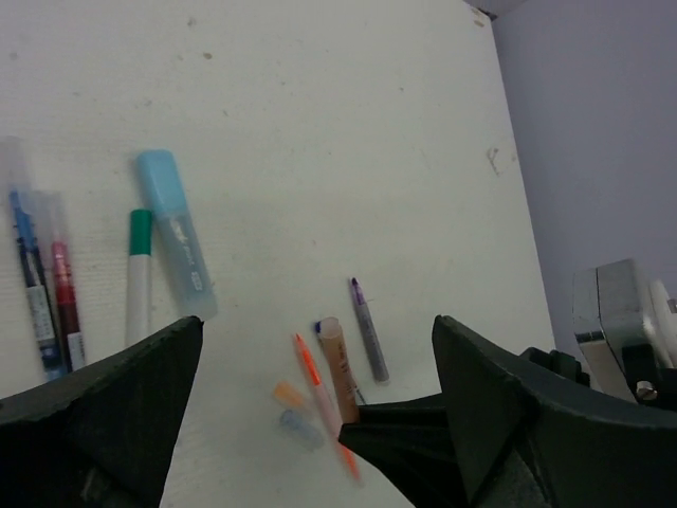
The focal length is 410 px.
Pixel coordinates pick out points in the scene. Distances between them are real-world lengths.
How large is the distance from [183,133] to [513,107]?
62.5 centimetres

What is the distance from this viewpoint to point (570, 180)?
0.670 m

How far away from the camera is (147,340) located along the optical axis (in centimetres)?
11.8

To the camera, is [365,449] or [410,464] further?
[365,449]

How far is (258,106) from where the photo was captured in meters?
0.351

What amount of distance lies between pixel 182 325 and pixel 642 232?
68.3 centimetres

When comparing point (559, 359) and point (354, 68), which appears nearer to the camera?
point (559, 359)

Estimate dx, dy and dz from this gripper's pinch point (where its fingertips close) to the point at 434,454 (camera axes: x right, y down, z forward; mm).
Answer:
(52, 72, 53)

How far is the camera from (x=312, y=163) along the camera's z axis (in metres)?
0.380

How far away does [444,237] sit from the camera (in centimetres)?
50.2

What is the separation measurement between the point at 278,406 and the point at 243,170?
0.188 meters

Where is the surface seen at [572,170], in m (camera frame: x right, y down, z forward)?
(0.371, -0.141, 0.667)

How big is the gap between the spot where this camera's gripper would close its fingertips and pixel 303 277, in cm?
20.7

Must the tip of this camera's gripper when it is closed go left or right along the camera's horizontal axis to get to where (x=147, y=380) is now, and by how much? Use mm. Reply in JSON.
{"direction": "left", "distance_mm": 43}

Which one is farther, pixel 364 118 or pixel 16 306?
pixel 364 118

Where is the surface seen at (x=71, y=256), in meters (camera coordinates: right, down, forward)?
(-0.163, 0.000, 0.243)

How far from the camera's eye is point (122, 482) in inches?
3.67

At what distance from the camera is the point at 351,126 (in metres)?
0.424

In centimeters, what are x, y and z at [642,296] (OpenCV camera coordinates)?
(10.5, 1.4, 14.4)

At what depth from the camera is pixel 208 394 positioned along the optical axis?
0.932ft

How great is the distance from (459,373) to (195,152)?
0.857 feet

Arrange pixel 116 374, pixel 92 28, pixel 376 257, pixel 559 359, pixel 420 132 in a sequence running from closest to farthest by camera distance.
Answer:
pixel 116 374 < pixel 559 359 < pixel 92 28 < pixel 376 257 < pixel 420 132

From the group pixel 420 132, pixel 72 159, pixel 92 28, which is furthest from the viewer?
pixel 420 132

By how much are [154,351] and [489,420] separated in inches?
3.45

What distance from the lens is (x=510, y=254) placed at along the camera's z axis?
60.7 cm

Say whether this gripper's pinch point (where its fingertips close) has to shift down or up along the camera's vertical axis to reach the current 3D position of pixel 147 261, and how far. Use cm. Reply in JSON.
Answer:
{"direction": "up", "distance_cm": 2.1}

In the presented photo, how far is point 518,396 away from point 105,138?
285 millimetres
